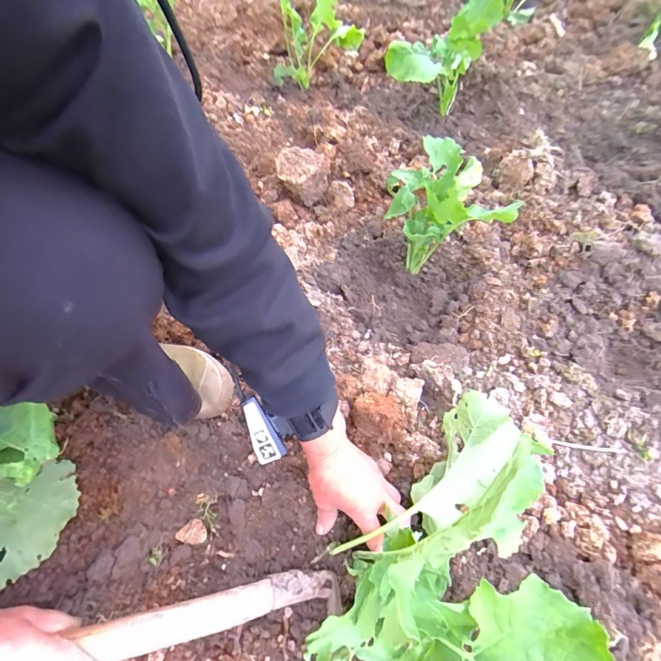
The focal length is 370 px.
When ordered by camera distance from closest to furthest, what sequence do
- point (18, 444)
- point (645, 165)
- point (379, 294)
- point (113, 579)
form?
point (18, 444), point (113, 579), point (379, 294), point (645, 165)

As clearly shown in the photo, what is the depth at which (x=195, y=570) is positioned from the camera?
42.0 cm

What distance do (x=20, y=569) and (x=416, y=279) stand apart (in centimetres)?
63.4

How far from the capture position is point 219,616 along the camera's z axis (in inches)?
13.12

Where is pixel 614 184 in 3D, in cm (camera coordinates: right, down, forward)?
(50.6, -26.0, 65.5)

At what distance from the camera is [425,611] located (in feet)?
0.829

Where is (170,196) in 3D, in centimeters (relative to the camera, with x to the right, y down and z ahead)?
(-8.6, -7.2, 19.6)

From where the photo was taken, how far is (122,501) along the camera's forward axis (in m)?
0.457

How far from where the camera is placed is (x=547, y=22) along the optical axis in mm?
934

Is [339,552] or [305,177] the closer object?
[339,552]

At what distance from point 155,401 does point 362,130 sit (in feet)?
2.396

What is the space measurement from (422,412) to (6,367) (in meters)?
0.423

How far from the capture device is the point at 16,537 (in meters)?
0.401

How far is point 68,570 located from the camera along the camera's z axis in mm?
404

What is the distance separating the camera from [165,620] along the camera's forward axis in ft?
1.035

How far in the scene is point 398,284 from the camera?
636 mm

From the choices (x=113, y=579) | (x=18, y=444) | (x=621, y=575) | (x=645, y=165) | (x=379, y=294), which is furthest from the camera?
(x=645, y=165)

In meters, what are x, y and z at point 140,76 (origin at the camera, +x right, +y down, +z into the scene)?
(-0.082, -0.110, 0.160)

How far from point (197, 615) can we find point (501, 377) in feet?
1.427

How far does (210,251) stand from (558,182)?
0.702m

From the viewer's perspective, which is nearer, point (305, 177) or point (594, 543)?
point (594, 543)

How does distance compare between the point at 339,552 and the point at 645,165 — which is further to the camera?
the point at 645,165
